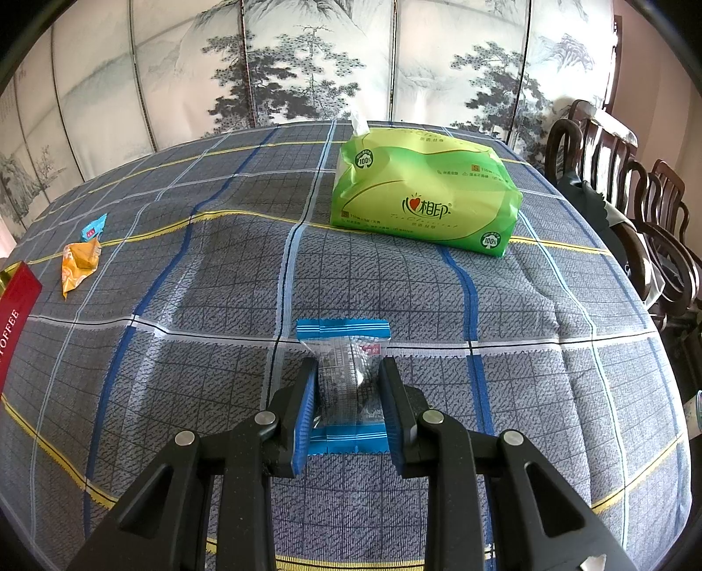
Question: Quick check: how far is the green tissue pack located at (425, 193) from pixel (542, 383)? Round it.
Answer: 5 inches

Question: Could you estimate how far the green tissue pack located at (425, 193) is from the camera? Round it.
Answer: 6 inches

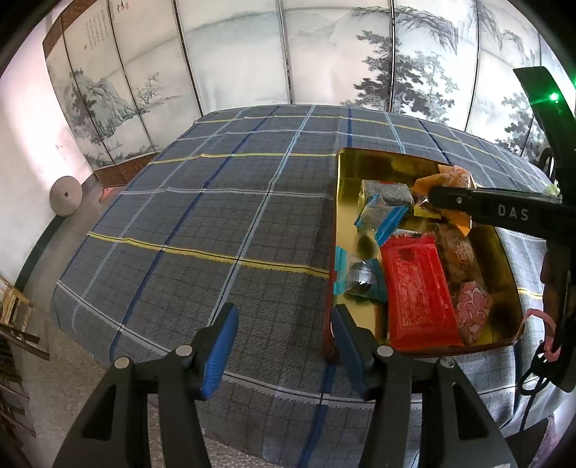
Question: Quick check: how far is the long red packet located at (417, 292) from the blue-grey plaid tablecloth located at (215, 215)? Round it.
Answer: 9 inches

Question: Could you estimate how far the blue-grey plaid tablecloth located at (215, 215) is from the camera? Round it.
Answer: 10 inches

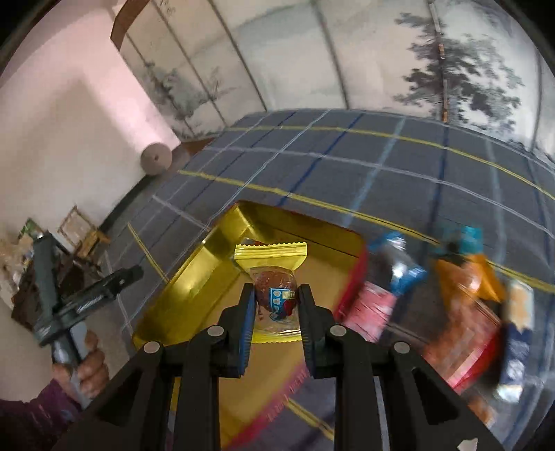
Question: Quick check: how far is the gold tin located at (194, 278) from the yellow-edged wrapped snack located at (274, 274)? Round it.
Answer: 7 inches

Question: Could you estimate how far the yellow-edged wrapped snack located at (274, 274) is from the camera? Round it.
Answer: 4 inches

